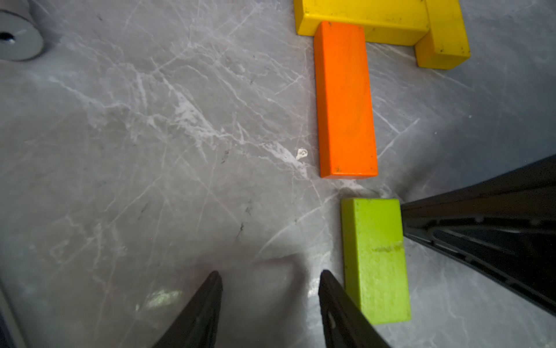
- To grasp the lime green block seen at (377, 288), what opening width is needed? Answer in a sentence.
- The lime green block seen at (377, 288) is roughly 3.2 cm across.
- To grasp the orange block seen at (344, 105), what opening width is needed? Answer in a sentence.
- The orange block seen at (344, 105) is roughly 3.1 cm across.
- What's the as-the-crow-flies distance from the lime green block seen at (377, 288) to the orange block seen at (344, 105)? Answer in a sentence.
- The segment joining the lime green block seen at (377, 288) and the orange block seen at (344, 105) has a length of 9.3 cm.
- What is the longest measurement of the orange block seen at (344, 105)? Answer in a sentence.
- The longest visible dimension of the orange block seen at (344, 105) is 9.1 cm.
